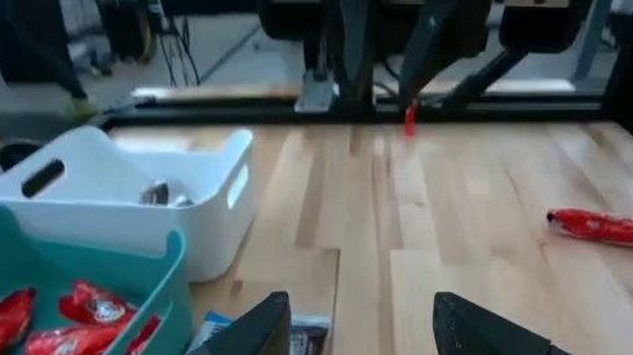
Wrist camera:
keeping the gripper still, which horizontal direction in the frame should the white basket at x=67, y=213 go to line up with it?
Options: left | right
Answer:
right
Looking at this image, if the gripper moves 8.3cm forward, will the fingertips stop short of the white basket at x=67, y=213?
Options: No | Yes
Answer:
Yes
